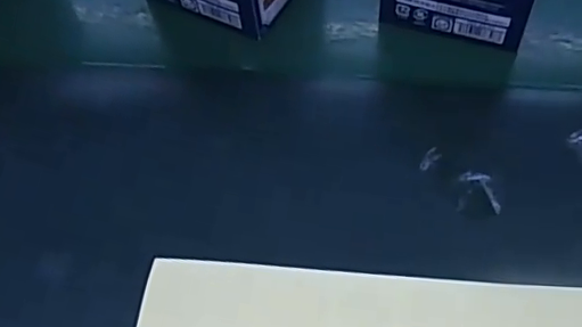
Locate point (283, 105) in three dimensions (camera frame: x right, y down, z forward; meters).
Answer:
(-0.005, -0.041, 0.439)

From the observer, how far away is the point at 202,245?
49.9cm

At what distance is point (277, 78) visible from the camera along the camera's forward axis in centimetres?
43.2

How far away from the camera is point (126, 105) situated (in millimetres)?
493

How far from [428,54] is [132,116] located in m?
0.241

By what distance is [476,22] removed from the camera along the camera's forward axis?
332mm

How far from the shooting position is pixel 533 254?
288 mm

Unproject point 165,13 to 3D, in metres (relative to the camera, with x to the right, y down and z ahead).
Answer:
(-0.077, -0.094, 0.395)

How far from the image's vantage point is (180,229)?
0.495 m

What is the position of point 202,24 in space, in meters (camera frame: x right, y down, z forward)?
(-0.056, -0.090, 0.405)

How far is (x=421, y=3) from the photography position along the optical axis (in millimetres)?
335

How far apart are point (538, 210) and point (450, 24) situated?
0.113 meters

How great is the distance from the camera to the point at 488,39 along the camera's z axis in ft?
1.106

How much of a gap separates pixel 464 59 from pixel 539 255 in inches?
4.88

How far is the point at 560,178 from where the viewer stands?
0.299m

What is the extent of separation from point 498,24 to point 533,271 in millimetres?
130
